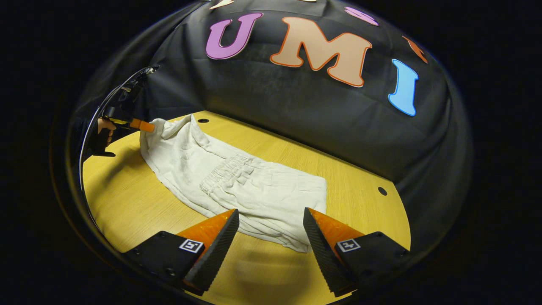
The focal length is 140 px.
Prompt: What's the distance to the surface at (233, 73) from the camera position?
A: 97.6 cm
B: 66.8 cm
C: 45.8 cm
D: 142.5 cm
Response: C

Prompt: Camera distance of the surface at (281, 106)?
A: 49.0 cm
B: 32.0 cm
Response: A

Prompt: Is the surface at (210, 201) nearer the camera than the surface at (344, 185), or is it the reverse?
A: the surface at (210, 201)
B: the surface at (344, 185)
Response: A

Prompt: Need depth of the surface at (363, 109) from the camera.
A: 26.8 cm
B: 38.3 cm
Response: B

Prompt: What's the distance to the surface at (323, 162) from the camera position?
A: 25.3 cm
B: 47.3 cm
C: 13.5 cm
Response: B

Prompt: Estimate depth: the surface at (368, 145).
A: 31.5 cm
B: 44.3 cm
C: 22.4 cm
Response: B

